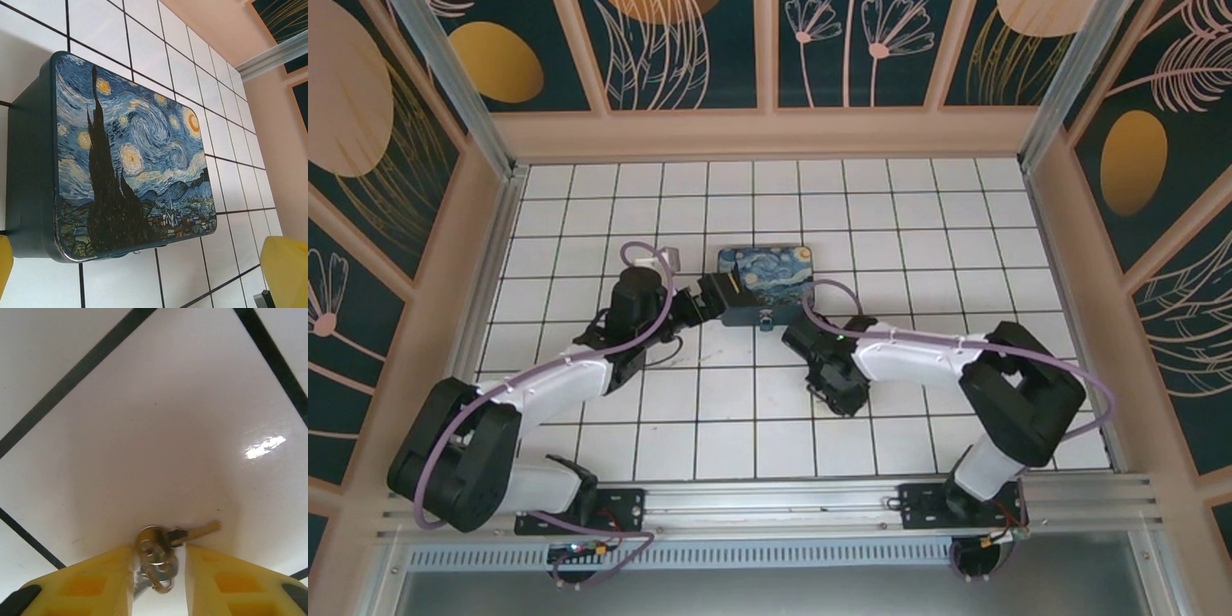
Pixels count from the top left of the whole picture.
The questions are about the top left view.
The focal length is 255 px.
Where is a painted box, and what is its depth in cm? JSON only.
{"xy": [121, 154], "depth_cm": 17.4}
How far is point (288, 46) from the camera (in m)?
0.697
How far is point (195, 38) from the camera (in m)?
0.561
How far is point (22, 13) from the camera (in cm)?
23.9
